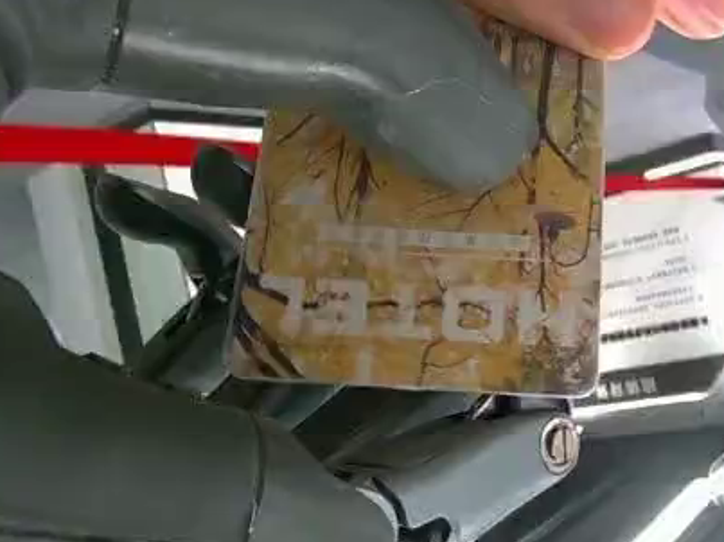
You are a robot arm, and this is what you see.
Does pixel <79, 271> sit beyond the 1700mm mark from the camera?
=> Yes.
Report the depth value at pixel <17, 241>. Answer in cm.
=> 399.9cm.
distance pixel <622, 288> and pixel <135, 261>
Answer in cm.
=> 407.1cm.
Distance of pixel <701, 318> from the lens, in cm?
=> 570.6cm.
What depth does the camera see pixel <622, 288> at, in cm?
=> 616.6cm.
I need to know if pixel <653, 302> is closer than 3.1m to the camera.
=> No.
